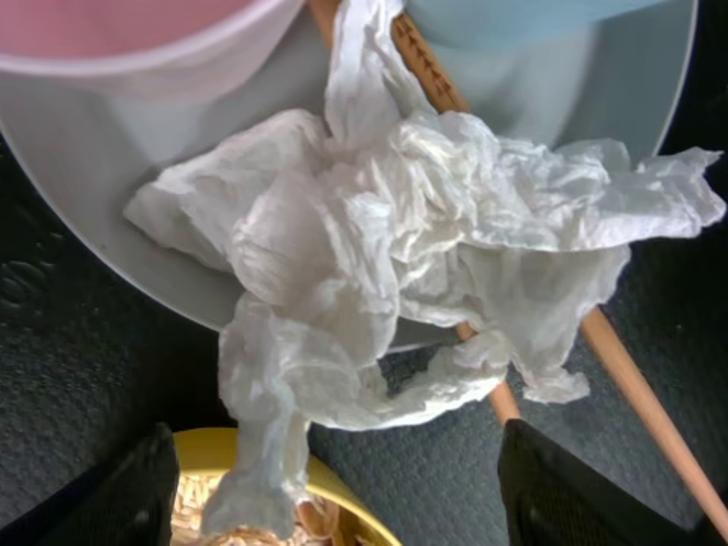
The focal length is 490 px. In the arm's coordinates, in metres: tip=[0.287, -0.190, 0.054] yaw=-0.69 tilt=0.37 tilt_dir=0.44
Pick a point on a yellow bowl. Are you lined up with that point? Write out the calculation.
Yellow bowl: pixel (205, 445)
Where the gripper would land: (328, 419)
Offset right in the picture ≈ -0.030 m
Offset up in the picture ≈ -0.018 m
Picture right, in the arm's axes = (cos(yaw), sin(yaw)) = (cos(-0.69), sin(-0.69)) = (0.771, -0.637)
Picture up, in the arm's axes = (-sin(yaw), cos(yaw)) = (0.637, 0.771)
Move = offset right × picture right + offset up × picture up = -0.030 × (0.771, -0.637) + (-0.018) × (0.637, 0.771) = (-0.035, 0.005) m
Target = tip + move = (0.287, -0.190) + (-0.035, 0.005) = (0.252, -0.185) m
Distance to move = √((-0.035)² + 0.005²) = 0.035 m
Lined up (within 0.02 m)? 0.035 ≥ 0.02, so no
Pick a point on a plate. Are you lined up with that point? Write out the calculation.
Plate: pixel (586, 85)
Where the gripper would land: (328, 419)
Offset right in the picture ≈ 0.088 m
Offset up in the picture ≈ 0.087 m
Picture right, in the arm's axes = (cos(yaw), sin(yaw)) = (cos(-0.69), sin(-0.69)) = (0.771, -0.637)
Picture up, in the arm's axes = (-sin(yaw), cos(yaw)) = (0.637, 0.771)
Move = offset right × picture right + offset up × picture up = 0.088 × (0.771, -0.637) + 0.087 × (0.637, 0.771) = (0.123, 0.011) m
Target = tip + move = (0.287, -0.190) + (0.123, 0.011) = (0.410, -0.179) m
Distance to move = √(0.123² + 0.011²) = 0.123 m
Lined up (within 0.02 m)? 0.123 ≥ 0.02, so no
